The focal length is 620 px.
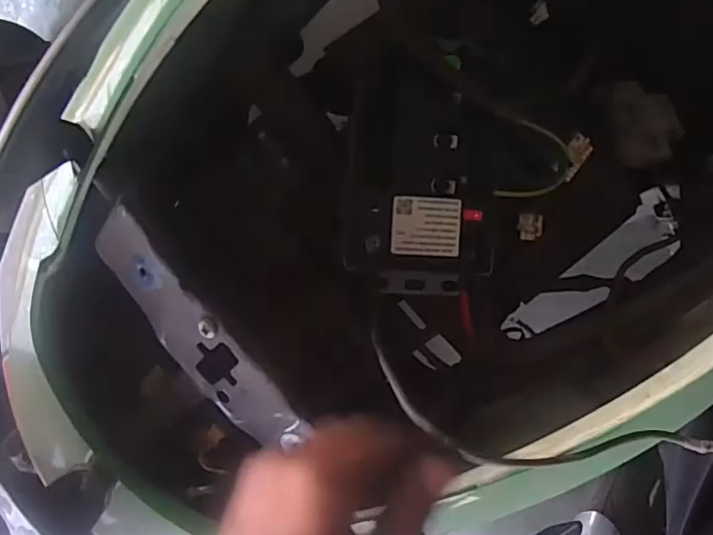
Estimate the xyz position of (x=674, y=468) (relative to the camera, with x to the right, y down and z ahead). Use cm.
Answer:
(33.7, 21.4, 57.6)

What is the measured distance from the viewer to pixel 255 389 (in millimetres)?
345

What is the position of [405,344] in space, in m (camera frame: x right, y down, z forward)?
(0.035, 0.054, 0.436)

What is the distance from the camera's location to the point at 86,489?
1.284 feet

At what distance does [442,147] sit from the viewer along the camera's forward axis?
37.7 centimetres

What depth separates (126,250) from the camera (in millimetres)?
342

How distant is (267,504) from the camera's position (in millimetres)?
221

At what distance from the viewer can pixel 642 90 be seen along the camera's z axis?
0.466 metres

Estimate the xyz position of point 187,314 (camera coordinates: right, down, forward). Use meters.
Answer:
(-0.097, 0.024, 0.342)

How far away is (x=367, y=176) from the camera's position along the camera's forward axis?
380 mm

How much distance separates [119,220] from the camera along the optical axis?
33.6 centimetres

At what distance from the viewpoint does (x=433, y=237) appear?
36.1cm
